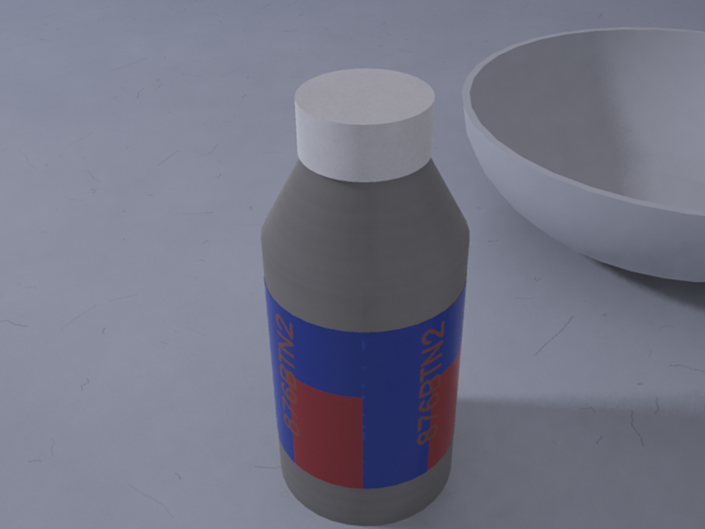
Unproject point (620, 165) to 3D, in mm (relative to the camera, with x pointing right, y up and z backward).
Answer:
(122, 45, -376)

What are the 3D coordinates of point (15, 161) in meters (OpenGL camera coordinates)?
(-0.161, 0.049, -0.397)

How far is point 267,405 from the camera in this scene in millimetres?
259

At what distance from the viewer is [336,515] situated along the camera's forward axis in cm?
22.1

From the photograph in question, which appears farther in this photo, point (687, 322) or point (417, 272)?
point (687, 322)

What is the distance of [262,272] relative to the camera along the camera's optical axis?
12.53 inches

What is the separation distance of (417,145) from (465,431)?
108 mm

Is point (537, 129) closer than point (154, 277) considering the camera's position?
No

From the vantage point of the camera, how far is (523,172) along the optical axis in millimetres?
279

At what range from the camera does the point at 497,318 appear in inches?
11.55

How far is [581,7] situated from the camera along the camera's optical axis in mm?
577

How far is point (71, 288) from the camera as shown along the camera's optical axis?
31.1 cm

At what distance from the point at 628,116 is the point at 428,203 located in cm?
24.4

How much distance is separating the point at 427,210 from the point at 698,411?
130 millimetres

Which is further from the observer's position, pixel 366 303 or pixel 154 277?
pixel 154 277

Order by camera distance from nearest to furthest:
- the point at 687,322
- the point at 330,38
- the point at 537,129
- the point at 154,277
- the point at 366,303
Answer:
the point at 366,303 → the point at 687,322 → the point at 154,277 → the point at 537,129 → the point at 330,38

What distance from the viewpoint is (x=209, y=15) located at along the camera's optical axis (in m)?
0.573

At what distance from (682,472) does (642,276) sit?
97 millimetres

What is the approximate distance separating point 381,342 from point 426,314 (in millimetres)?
12

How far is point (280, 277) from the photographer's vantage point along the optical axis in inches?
7.32

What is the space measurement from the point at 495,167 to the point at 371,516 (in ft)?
0.441

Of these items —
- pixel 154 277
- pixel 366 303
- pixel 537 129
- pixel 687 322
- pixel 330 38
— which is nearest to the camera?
pixel 366 303

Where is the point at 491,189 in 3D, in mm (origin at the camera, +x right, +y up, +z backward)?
(62, 33, -369)
